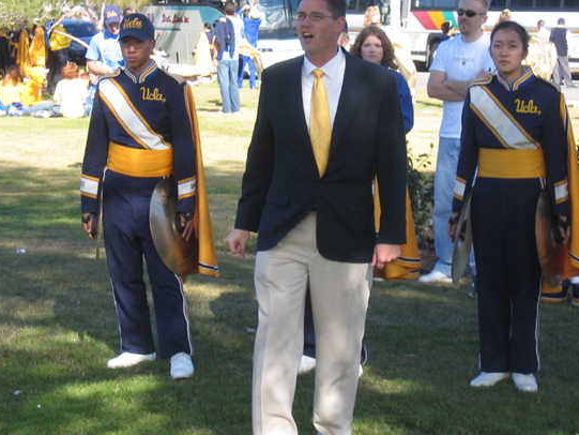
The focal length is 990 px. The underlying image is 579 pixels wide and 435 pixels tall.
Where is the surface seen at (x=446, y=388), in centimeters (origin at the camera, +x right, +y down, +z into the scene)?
(87, 94, 551)

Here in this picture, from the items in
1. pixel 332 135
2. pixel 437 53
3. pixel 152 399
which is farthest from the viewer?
pixel 437 53

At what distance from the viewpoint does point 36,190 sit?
38.4 ft

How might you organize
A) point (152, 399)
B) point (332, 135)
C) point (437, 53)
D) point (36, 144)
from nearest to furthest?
point (332, 135) → point (152, 399) → point (437, 53) → point (36, 144)

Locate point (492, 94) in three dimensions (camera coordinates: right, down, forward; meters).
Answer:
(1.10, -0.66, 5.33)

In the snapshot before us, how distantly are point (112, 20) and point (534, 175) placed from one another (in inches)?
265

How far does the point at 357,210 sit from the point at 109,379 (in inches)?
84.8

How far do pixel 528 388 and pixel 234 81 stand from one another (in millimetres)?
13756

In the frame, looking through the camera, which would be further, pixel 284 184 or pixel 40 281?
pixel 40 281

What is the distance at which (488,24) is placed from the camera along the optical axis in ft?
112

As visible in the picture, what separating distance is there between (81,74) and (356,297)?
16411 millimetres

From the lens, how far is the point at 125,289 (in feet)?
19.0

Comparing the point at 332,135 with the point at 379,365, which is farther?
the point at 379,365

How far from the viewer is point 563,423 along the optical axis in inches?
197

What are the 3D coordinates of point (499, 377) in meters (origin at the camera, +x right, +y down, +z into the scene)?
(1.17, 0.89, 5.55)

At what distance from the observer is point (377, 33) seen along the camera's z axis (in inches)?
255

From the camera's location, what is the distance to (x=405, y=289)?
25.3 feet

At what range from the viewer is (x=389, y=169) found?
4.22m

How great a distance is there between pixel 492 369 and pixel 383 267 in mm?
1577

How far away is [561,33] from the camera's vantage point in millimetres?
27319

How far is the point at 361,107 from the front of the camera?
13.5 ft

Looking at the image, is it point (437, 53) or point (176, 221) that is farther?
point (437, 53)

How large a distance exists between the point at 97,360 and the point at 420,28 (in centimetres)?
3200
